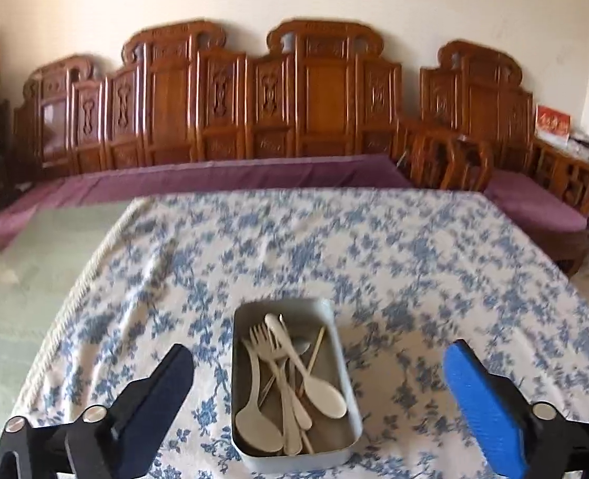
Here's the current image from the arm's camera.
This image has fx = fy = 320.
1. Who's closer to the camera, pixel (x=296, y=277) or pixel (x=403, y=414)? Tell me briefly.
Measured from the camera, the closer of pixel (x=296, y=277) and pixel (x=403, y=414) is pixel (x=403, y=414).
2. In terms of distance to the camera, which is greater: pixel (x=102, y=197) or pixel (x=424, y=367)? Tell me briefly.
Of pixel (x=102, y=197) and pixel (x=424, y=367), the camera is farther from pixel (x=102, y=197).
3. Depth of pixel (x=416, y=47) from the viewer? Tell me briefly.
The distance from the camera to pixel (x=416, y=47) is 128.0 centimeters.
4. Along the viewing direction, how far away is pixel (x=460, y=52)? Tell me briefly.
The camera sees pixel (x=460, y=52) at a depth of 124.6 centimeters.
